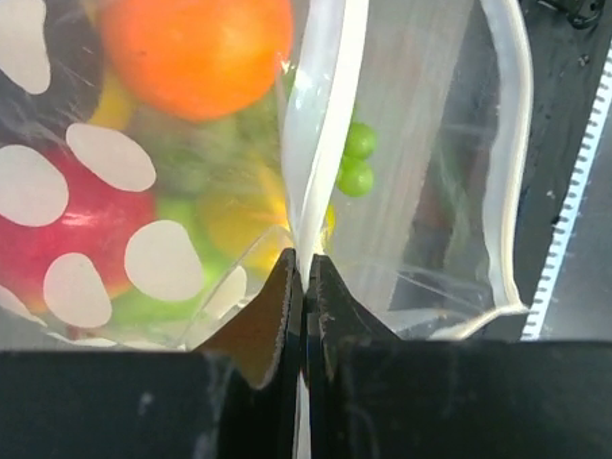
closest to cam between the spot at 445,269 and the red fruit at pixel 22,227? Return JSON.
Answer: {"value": "red fruit at pixel 22,227"}
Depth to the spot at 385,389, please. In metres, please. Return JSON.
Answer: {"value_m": 0.033}
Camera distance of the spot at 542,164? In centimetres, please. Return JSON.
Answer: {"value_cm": 43.5}
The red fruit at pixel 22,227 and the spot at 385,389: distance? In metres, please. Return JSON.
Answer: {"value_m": 0.229}
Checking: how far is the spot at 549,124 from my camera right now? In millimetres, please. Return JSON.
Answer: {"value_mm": 428}
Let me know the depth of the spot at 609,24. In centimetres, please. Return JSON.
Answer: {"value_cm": 42.6}
